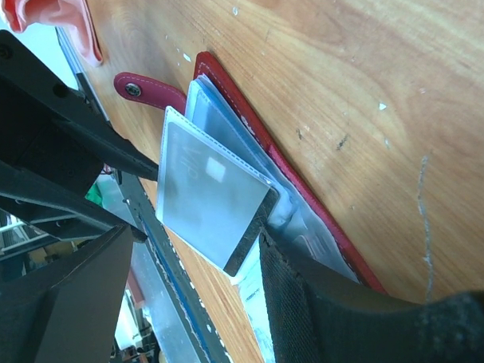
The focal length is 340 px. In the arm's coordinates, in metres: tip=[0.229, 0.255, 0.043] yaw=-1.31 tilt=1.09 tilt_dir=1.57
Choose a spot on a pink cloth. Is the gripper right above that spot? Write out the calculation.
Pink cloth: pixel (60, 11)
Spot straight below the gripper: (226, 218)
Gap right in the image ~ -0.328 m
Gap up in the image ~ 0.038 m
Image right, in the arm's axes = (cos(yaw), sin(yaw)) = (cos(-1.31), sin(-1.31)) = (0.258, -0.966)
Image up, in the arm's axes = (-sin(yaw), cos(yaw)) = (0.966, 0.258)
Move = gap right * image right + gap up * image up = -0.328 * (0.258, -0.966) + 0.038 * (0.966, 0.258) = (-0.048, 0.327) m
New position = tip + move = (0.229, 0.255) + (-0.048, 0.327) = (0.181, 0.582) m
Length of the move = sqrt((-0.048)**2 + 0.327**2) = 0.331 m
Lined up (within 0.02 m)? 0.331 >= 0.02, so no
